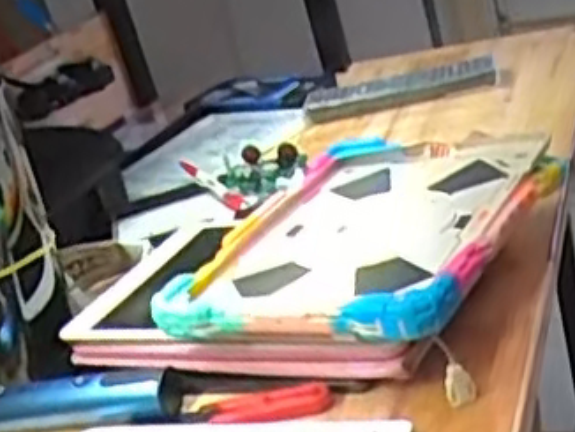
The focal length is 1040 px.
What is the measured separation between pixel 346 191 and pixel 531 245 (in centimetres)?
13.5

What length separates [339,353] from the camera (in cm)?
57.9

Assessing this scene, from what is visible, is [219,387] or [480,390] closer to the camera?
[480,390]

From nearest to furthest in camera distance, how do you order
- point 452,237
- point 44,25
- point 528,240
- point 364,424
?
point 364,424 < point 452,237 < point 528,240 < point 44,25

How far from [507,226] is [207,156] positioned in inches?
17.32

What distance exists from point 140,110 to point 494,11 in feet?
3.316

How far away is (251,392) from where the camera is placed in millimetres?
608

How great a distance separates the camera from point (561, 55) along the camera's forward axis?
105.8cm

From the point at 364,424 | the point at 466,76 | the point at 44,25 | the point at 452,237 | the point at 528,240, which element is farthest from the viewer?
the point at 44,25

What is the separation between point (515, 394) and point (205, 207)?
0.400m

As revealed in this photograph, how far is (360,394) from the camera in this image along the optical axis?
573mm

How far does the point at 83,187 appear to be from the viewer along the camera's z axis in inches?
34.27

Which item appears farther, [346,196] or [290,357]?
[346,196]

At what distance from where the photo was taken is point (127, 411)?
2.008 feet

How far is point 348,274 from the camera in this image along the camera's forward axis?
23.76 inches

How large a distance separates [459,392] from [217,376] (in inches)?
6.19

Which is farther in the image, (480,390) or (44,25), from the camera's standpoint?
(44,25)

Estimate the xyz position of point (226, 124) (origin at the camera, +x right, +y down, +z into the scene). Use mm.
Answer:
(-61, -92, 1055)

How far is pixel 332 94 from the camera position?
3.346 ft

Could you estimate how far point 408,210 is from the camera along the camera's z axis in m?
0.655

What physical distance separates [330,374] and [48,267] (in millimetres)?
218

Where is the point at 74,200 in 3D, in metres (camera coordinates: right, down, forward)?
(-0.172, -0.013, 0.856)

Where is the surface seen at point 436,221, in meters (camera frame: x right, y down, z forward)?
(0.091, 0.003, 0.629)
